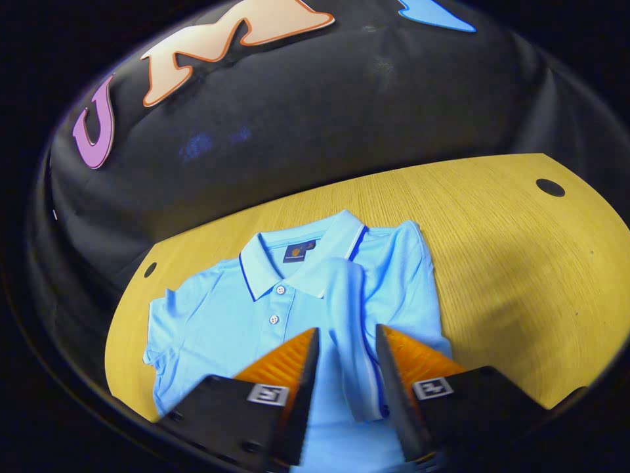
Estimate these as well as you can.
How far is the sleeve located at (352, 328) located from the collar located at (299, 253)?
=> 0.13 m
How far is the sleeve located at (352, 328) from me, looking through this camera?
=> 0.14 m
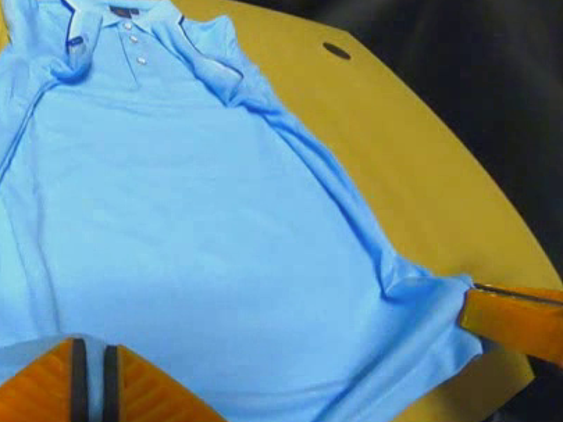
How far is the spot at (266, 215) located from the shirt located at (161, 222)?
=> 0.08 m
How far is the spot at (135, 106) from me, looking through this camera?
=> 0.33 m
